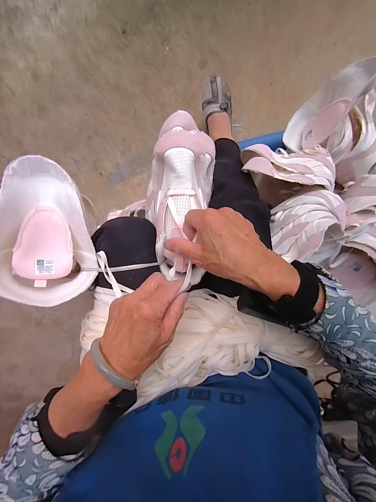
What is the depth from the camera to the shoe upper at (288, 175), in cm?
45.8
